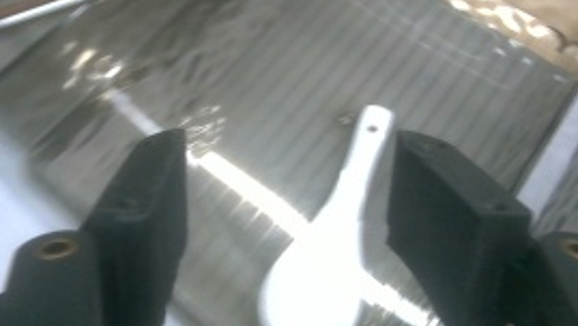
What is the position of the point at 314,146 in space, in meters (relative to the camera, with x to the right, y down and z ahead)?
(0.013, -0.009, 0.258)

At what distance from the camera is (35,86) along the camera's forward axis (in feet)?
0.68

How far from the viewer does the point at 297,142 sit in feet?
0.85

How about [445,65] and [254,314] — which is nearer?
[254,314]

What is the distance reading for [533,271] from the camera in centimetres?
7.0

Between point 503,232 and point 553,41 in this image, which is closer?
point 503,232

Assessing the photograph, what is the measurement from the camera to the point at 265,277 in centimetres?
23.3

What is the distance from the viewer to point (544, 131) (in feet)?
0.87

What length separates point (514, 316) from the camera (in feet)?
0.24

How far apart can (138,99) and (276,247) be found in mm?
116

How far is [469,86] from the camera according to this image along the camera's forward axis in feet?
0.90

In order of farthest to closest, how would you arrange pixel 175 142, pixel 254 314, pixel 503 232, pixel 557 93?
pixel 557 93 → pixel 254 314 → pixel 175 142 → pixel 503 232

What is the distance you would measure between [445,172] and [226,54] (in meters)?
0.21

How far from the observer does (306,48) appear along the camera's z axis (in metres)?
0.28

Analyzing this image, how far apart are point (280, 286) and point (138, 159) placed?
5.51 inches

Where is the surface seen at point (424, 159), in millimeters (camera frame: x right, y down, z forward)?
(25, -1, 89)

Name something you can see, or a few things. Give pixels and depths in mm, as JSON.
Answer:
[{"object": "white ceramic spoon", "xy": [329, 271], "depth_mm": 219}]

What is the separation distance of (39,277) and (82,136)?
215 millimetres
